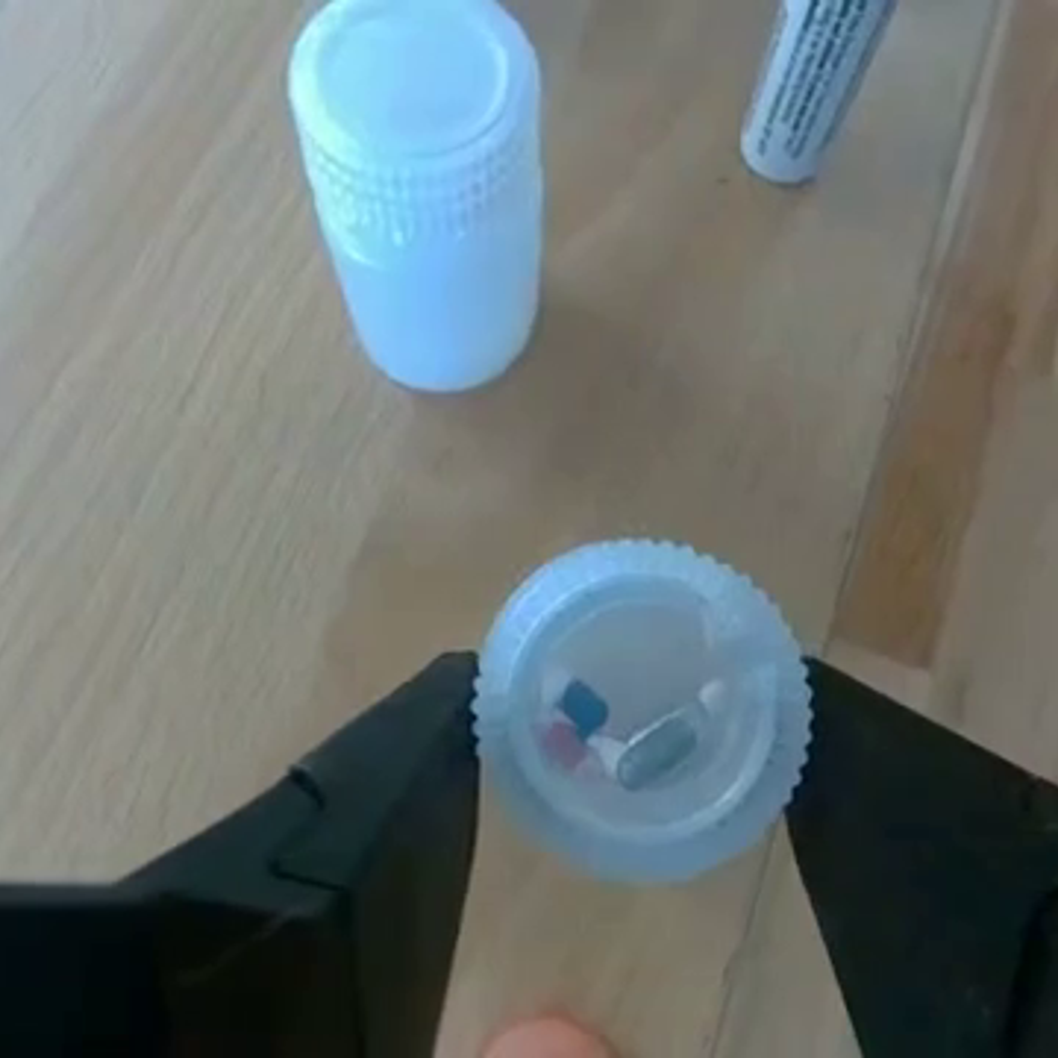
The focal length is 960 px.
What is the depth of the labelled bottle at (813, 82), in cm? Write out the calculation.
Physical size ≈ 1.7 cm
Endpoints: (765, 60), (851, 100)
Size in the image = sqrt((851 - 765)^2 + (100 - 60)^2) = 95 px
Depth = focal length * physical size / size in the image = 960 * 1.7 / 95 = 17.2 cm
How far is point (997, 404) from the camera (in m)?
0.338
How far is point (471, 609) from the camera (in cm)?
16.2
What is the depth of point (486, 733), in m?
0.094
